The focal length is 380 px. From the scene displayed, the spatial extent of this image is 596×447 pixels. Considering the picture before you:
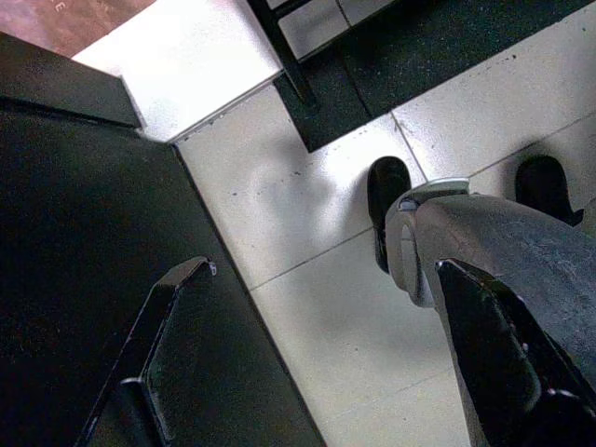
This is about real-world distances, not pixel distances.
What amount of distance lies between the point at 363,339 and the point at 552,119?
47.5cm

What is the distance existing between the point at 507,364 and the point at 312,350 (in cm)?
66.4

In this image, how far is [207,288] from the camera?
0.110 m

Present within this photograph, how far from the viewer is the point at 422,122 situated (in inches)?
23.94

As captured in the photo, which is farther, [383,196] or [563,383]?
[383,196]

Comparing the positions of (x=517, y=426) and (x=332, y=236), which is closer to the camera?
(x=517, y=426)

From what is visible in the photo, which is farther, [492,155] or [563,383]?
[492,155]

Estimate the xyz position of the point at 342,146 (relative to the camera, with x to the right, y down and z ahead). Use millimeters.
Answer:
(67, -126, 631)

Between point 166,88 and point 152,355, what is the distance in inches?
24.82

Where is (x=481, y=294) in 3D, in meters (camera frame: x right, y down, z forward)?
(0.042, 0.017, 0.088)

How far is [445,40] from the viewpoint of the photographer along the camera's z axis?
579 millimetres

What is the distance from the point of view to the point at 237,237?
68.4 centimetres

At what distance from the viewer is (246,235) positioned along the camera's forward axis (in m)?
0.681

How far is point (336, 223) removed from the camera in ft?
2.157

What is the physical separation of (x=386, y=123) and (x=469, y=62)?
15.3 centimetres

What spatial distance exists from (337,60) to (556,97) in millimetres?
342

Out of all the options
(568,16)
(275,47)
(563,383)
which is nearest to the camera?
(563,383)

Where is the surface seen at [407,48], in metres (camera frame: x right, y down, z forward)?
(0.163, -0.269, 0.585)

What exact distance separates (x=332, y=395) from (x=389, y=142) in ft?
1.556

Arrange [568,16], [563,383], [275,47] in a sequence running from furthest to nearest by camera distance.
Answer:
[568,16], [275,47], [563,383]

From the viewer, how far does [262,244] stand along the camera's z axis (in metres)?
0.681

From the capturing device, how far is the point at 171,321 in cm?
8.0

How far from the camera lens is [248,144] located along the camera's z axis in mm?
650
